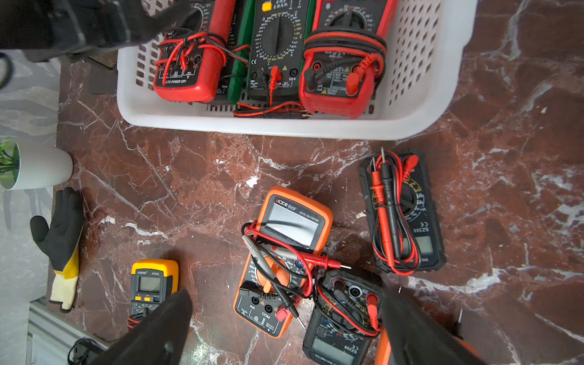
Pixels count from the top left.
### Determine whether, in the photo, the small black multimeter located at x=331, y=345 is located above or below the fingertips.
Below

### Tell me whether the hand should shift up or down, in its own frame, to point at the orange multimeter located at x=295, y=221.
Down

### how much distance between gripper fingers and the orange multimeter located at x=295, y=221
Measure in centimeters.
Approx. 13.8 cm

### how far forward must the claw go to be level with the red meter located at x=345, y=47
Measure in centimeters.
Approx. 16.6 cm

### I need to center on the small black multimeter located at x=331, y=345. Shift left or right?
Right

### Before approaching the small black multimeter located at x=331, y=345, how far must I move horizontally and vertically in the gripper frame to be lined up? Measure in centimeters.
Right: 5.1 cm; down: 16.7 cm

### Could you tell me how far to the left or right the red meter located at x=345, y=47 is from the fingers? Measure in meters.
Right: 0.055 m

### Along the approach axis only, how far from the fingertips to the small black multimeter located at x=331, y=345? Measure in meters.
Approx. 0.068 m

